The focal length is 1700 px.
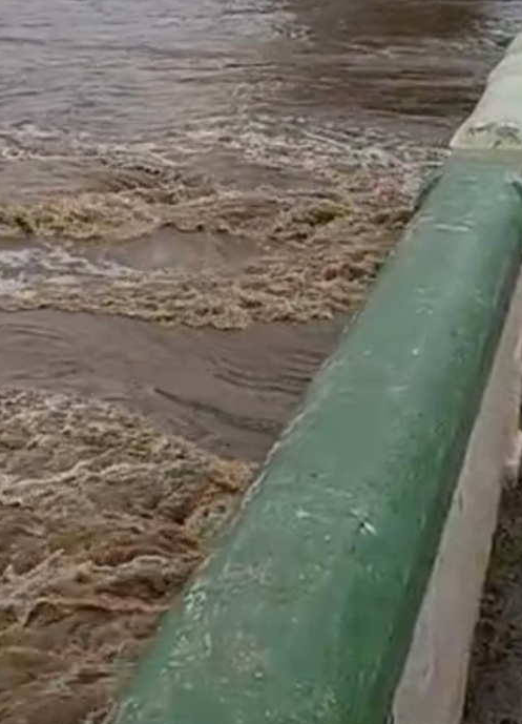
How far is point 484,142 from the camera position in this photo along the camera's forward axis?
4.63 meters

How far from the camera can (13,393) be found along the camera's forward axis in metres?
6.69

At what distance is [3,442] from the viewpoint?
20.3 ft

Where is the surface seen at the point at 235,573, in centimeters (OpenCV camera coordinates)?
(-3, 24, 198)

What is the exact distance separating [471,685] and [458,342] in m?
0.88

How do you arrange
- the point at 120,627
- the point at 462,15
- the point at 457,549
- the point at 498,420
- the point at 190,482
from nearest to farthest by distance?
1. the point at 457,549
2. the point at 498,420
3. the point at 120,627
4. the point at 190,482
5. the point at 462,15

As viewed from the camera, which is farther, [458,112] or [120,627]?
[458,112]

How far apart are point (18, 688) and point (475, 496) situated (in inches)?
62.7

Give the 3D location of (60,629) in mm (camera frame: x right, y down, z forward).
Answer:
(-565, 753, 4809)

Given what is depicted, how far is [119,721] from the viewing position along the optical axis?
169 cm

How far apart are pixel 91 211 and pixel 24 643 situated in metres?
5.32

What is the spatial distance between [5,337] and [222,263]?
1688 mm

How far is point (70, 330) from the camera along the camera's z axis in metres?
7.59

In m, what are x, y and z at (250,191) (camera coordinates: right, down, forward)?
(-0.06, -1.04, 10.44)

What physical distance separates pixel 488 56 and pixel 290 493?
15.9 meters

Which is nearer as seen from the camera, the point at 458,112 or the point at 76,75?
the point at 458,112

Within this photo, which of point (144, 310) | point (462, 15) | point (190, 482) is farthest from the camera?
point (462, 15)

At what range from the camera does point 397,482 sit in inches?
89.1

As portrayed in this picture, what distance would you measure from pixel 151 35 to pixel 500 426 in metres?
15.9

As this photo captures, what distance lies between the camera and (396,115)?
44.6 ft

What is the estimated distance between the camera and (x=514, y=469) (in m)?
4.49

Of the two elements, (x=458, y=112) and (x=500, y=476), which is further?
(x=458, y=112)

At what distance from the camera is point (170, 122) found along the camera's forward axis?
13.2m
